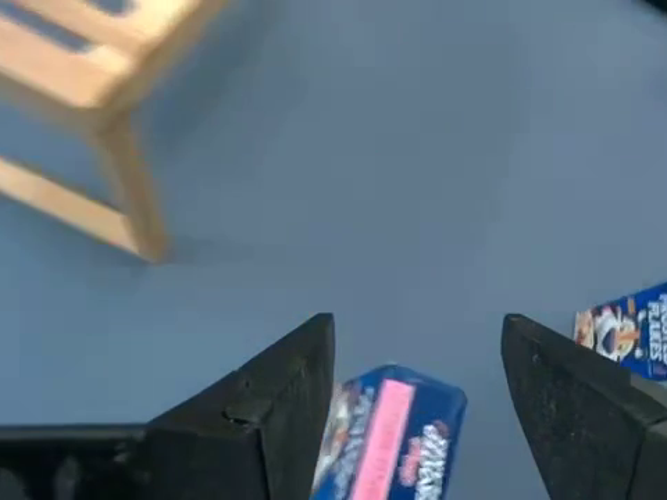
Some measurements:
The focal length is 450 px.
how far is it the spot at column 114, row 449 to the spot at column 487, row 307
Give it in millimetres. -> ~356 millimeters
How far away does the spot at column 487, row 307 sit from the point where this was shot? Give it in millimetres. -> ~361 millimeters
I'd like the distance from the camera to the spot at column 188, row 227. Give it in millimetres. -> ~335 millimeters
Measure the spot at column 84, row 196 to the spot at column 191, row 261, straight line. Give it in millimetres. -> ~85 millimeters
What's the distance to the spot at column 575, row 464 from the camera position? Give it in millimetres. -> ~69 millimeters
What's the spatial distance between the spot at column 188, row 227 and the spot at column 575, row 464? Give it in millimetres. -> ~305 millimeters
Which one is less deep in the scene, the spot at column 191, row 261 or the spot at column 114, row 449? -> the spot at column 114, row 449
